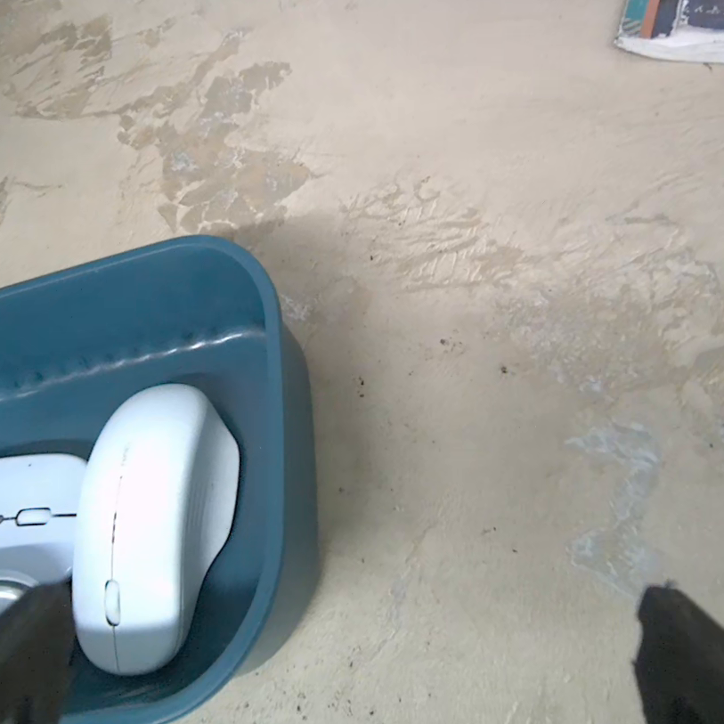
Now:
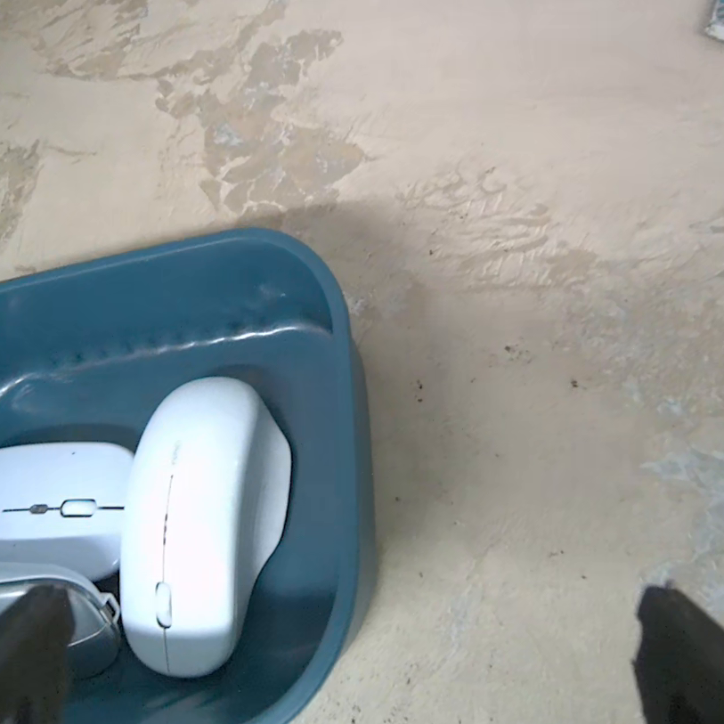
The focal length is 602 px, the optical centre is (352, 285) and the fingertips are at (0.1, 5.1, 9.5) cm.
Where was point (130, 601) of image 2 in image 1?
[81, 601]
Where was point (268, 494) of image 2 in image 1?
[216, 492]
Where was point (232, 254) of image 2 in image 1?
[178, 261]
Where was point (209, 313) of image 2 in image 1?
[162, 325]
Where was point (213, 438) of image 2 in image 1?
[162, 440]
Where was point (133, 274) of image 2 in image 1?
[86, 287]
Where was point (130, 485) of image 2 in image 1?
[82, 490]
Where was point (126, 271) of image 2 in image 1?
[79, 283]
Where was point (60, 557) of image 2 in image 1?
[14, 563]
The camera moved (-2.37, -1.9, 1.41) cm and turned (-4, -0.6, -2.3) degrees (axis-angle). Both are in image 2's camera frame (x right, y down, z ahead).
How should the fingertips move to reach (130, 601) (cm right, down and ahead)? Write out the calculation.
Match in image 1: (81, 601)
Lens distortion: small
Without the rotation = (81, 601) rotated by (4, 0.6, 2.3) degrees = (86, 537)
Disparity in y = 537 - 601 = -64 px
Pixels from centre = 537 - 285 = 252 px
Depth = (focal length × move down - pixels from centre × move ahead) / disparity = (602 × (-1.9) - 252 × 1.41) / (-64) = (-1143.8 - 355.32) / (-64) = -1499.12 / (-64) = 23.4 cm
Right of the camera ≈ -8.6 cm
Down from the camera ≈ 11.5 cm
Offset = (right, down, depth) - fingertips = (-8.6, 11.5, 23.4) - (0.1, 5.1, 9.5) = (-8.7, 6.4, 13.9) cm
Between the fingers? no
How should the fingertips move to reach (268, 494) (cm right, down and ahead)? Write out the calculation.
Match in image 1: (216, 492)
Lens distortion: small
Without the rotation = (216, 492) rotated by (4, 0.6, 2.3) degrees = (218, 440)
Disparity in y = 440 - 494 = -54 px
Pixels from centre = 440 - 285 = 155 px
Depth = (focal length × move down - pixels from centre × move ahead) / disparity = (602 × (-1.9) - 155 × 1.41) / (-54) = (-1143.8 - 218.55) / (-54) = -1362.35 / (-54) = 25.2 cm
Right of the camera ≈ -3.5 cm
Down from the camera ≈ 8.2 cm
Offset = (right, down, depth) - fingertips = (-3.5, 8.2, 25.2) - (0.1, 5.1, 9.5) = (-3.6, 3.1, 15.7) cm
Between the fingers? no
